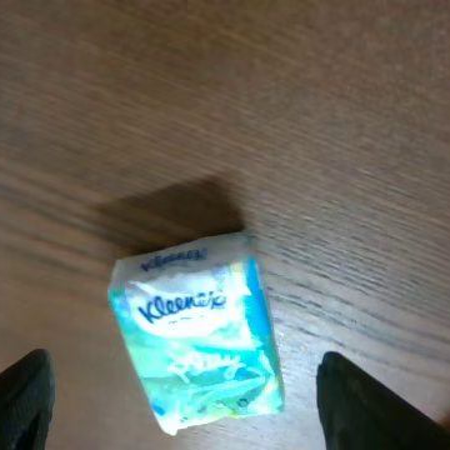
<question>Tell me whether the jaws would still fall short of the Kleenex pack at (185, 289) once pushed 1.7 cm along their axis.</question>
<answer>Yes.</answer>
